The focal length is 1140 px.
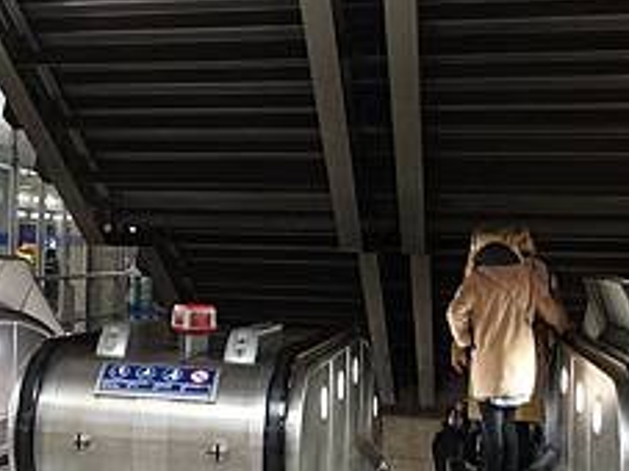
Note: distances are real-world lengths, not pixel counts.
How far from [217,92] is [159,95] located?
0.49 meters

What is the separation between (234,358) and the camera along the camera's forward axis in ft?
18.5

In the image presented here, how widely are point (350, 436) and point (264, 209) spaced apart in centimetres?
346

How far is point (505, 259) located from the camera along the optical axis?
299 inches

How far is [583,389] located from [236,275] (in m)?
6.12

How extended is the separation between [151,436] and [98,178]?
5285 millimetres

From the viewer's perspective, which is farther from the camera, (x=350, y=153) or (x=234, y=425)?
(x=350, y=153)

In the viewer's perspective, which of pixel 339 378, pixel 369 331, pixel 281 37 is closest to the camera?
pixel 339 378

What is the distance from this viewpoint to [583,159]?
9517 mm

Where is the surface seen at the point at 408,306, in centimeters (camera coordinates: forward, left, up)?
(1248, -97, -75)

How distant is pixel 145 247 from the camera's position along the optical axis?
11.4 m

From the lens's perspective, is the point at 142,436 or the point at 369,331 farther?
the point at 369,331

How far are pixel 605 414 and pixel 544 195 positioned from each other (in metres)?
4.37

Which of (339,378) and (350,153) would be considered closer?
(339,378)

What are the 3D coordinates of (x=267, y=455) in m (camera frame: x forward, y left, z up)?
(5.28, 0.22, -1.01)

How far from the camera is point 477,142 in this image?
9334 millimetres

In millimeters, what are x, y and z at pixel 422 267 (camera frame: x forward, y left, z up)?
(11073, -989, -301)

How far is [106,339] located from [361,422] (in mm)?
2907

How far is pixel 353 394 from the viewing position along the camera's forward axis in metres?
7.75

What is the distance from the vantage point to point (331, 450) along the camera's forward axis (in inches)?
254

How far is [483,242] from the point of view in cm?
767

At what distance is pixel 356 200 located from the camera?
32.0ft

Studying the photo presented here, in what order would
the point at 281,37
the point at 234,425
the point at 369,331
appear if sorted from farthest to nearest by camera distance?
the point at 369,331 → the point at 281,37 → the point at 234,425
